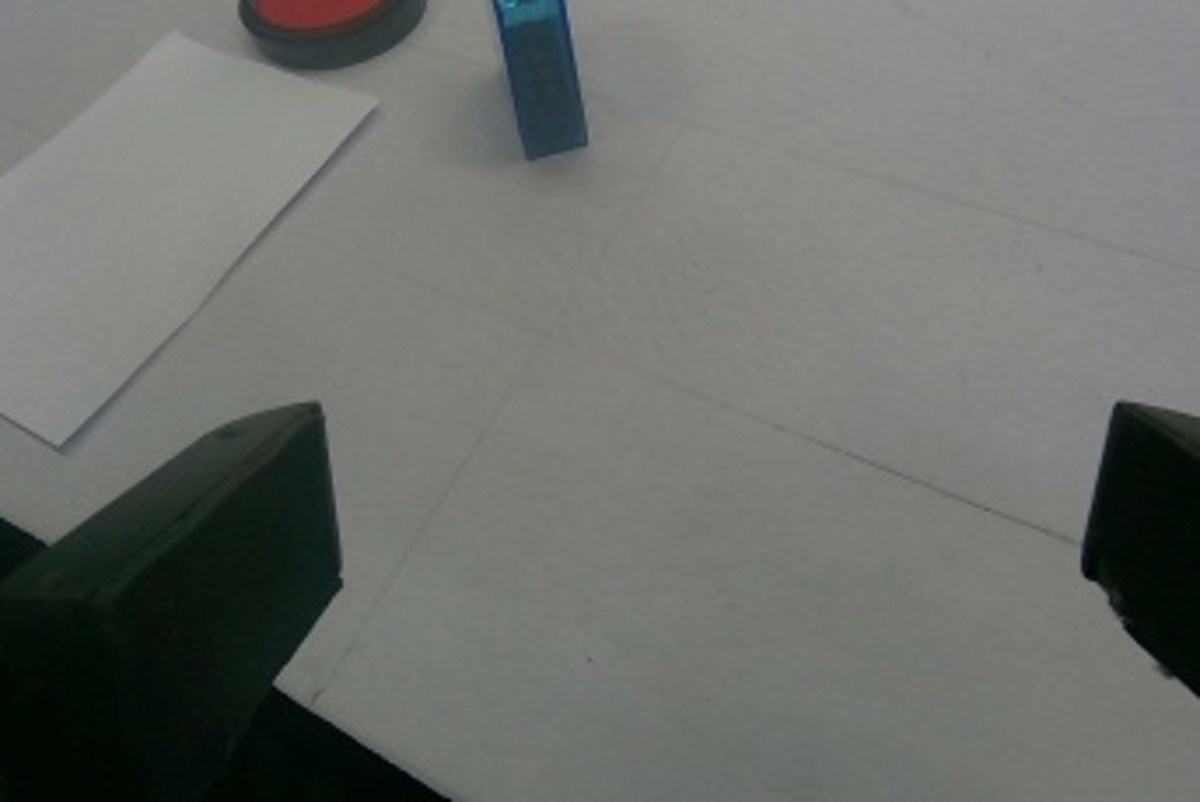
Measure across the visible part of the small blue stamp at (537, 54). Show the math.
Physical size ≈ 1.9 cm
Edges: (506, 61), (571, 47)
Size in pixels = sqrt((571 - 506)^2 + (61 - 47)^2) = 66 px
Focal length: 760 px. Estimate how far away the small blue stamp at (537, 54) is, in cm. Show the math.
Depth = focal length * physical size / size in pixels = 760 * 1.9 / 66 = 21.9 cm
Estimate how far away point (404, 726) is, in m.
0.166
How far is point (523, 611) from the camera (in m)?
0.176
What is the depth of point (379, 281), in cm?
22.8
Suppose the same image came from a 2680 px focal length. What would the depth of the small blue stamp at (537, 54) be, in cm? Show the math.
Depth = focal length * physical size / size in pixels = 2680 * 1.9 / 66 = 77.2 cm
